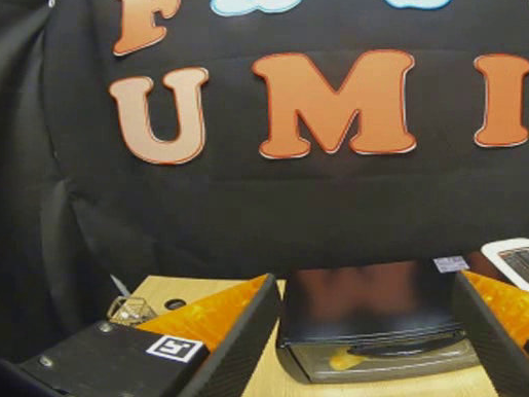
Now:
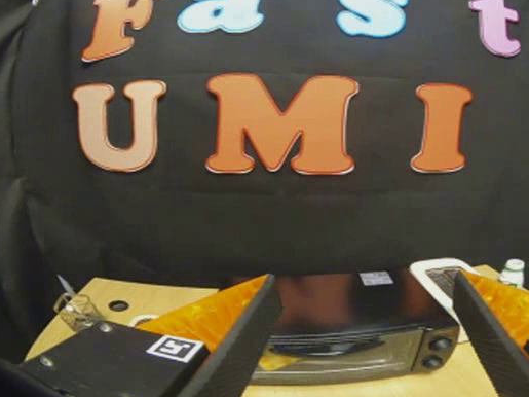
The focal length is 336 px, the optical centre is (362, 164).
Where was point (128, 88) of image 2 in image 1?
[168, 78]
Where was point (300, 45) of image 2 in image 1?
[346, 21]
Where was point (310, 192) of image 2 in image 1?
[372, 174]
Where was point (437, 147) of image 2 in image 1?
[500, 120]
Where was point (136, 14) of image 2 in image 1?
[164, 4]
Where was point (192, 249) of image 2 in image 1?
[250, 239]
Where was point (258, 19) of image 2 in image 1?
out of view
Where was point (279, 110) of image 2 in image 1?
[333, 89]
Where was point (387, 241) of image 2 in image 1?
[456, 222]
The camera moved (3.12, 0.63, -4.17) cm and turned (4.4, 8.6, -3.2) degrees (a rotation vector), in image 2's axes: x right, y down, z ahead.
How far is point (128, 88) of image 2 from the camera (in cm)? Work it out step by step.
Same point in image 1: (168, 78)
Lens distortion: too large to triangulate
Estimated depth: about 72.6 cm
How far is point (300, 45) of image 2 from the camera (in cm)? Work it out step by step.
Same point in image 1: (346, 21)
Lens distortion: too large to triangulate
Estimated depth: about 81.5 cm
